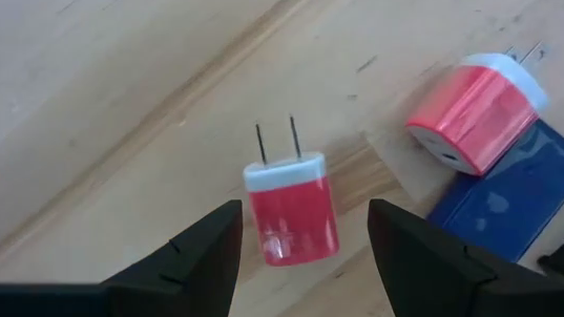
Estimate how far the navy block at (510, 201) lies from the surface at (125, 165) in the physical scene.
about 14.7 cm
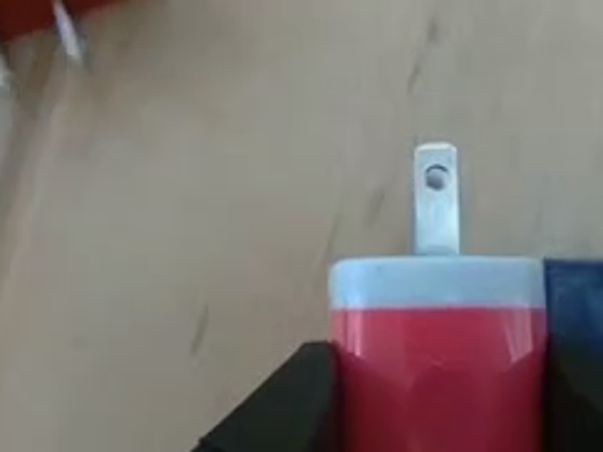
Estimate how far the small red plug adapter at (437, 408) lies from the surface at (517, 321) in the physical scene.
about 1.4 cm
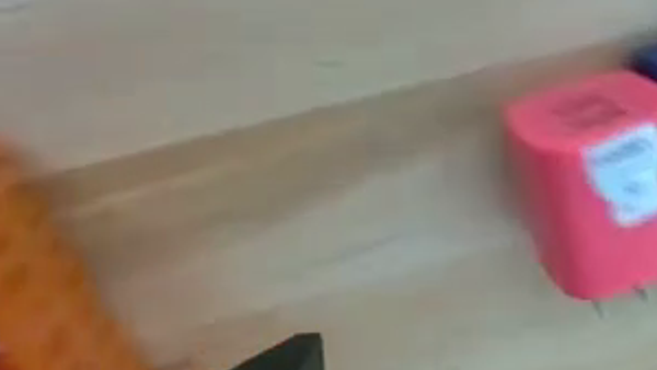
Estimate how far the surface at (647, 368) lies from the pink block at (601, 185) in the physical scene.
about 8.8 cm
